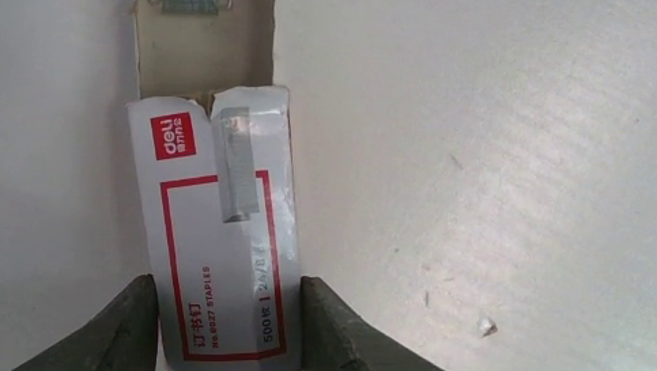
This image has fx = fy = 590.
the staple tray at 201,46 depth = 14.7 cm.
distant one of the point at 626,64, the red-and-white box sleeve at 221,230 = The point at 626,64.
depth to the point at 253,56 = 14.9 cm.
